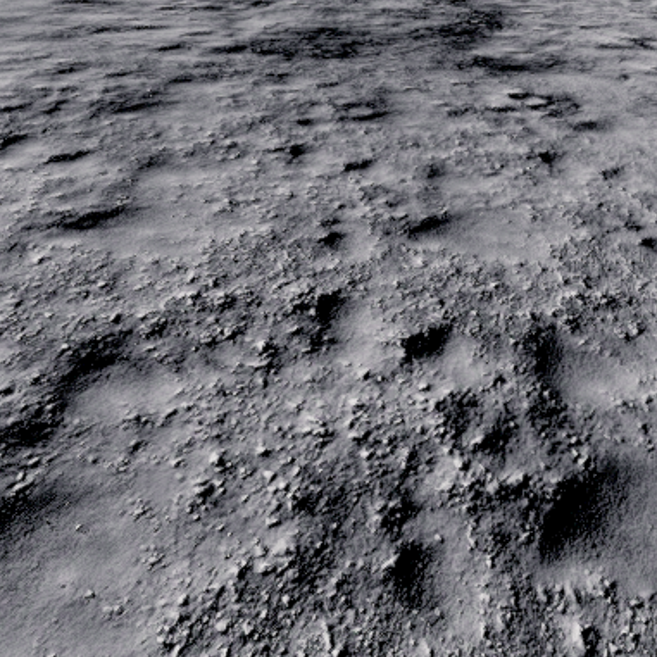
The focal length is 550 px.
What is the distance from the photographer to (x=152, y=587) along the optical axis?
10.6ft

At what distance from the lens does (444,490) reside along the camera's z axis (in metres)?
3.94

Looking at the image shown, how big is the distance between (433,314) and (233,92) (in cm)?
733

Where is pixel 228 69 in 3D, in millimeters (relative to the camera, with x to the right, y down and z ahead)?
(-2099, -5385, 11976)

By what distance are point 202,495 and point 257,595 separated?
31.8 inches

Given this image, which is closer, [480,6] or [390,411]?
[390,411]

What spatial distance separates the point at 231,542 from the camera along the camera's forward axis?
11.5ft

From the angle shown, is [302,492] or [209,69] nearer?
[302,492]

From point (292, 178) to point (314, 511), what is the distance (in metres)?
5.35

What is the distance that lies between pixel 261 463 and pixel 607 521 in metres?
2.52

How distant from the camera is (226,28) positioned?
15020 mm

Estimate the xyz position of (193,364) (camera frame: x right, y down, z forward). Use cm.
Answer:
(-116, 33, 475)

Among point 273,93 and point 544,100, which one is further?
point 544,100

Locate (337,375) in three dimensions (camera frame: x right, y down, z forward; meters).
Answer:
(0.08, 0.42, 4.79)

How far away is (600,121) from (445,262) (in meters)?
7.05

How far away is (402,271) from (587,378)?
7.26 feet

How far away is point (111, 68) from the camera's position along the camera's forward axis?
11416 millimetres

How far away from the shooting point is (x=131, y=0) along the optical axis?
16.8m

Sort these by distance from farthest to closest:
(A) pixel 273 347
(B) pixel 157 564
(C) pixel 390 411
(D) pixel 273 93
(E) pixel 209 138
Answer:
(D) pixel 273 93, (E) pixel 209 138, (A) pixel 273 347, (C) pixel 390 411, (B) pixel 157 564

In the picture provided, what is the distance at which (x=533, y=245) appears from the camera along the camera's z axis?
22.6ft

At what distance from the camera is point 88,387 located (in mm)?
4449

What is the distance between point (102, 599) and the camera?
10.3 feet

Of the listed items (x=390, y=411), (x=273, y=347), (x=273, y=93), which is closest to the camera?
(x=390, y=411)
